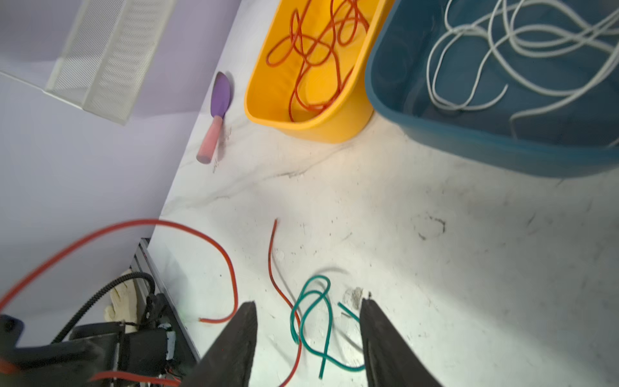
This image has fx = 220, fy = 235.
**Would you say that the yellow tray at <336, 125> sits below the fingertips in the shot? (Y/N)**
N

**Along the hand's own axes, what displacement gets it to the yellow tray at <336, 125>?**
right 3.1 centimetres; up 4.5 centimetres; forward 14.3 centimetres

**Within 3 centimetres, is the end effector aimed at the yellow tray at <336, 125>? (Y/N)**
N

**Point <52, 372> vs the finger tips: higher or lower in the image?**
lower

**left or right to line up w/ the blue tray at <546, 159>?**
right

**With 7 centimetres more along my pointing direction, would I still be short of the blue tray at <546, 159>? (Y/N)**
N

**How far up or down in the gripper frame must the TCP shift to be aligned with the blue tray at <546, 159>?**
up 5.4 centimetres

